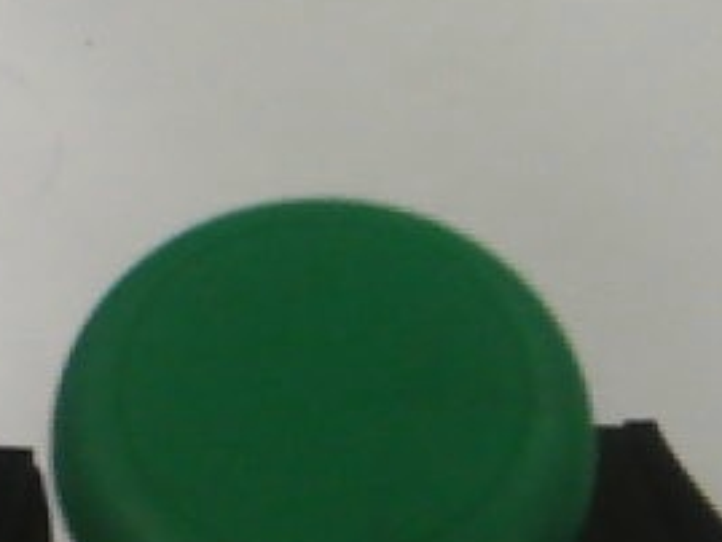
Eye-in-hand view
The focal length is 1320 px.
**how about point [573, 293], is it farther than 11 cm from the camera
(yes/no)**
Yes.

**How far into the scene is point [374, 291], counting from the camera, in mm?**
Approx. 98 mm.

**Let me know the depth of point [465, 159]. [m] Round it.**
Approx. 0.21 m.

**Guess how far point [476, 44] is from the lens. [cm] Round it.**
Approx. 23 cm.

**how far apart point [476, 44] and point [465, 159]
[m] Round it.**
Approx. 0.03 m.

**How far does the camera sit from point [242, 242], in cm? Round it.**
Approx. 10 cm.

